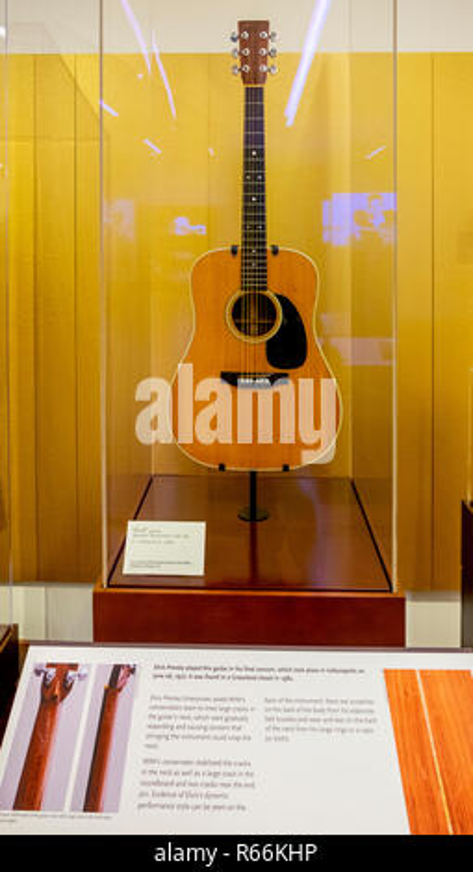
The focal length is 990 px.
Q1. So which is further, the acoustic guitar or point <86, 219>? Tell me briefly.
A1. My answer is point <86, 219>.

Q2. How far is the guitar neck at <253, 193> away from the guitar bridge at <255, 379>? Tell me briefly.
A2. Around 43 centimetres.

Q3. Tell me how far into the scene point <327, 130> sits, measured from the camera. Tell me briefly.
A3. 258 centimetres from the camera.

